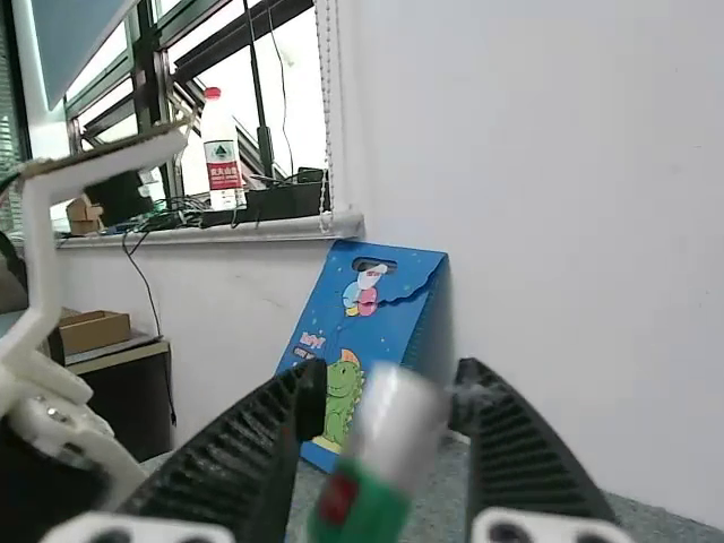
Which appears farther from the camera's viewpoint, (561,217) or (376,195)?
(376,195)

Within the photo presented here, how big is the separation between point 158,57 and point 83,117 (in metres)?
0.82

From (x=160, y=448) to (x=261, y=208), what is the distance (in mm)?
840

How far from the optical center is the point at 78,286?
1.66m

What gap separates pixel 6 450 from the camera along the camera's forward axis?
4.07 inches

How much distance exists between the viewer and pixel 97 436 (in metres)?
0.11

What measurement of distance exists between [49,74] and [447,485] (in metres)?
2.06

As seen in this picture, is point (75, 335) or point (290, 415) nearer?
point (290, 415)

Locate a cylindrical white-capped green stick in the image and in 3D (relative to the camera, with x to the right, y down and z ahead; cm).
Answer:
(390, 434), at (0.4, 3.6, 11.4)

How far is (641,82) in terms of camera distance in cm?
40.7

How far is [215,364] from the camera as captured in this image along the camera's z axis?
39.69 inches

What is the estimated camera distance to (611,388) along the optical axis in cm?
45.5

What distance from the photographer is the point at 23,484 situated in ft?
0.35

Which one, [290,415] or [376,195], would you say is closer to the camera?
[290,415]

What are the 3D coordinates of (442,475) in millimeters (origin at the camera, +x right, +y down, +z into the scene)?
(70, 206, 518)

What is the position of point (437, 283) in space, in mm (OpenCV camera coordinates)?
(71, 12, 566)

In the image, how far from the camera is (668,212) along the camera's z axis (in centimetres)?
40.5

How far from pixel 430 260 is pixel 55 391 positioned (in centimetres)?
47.2
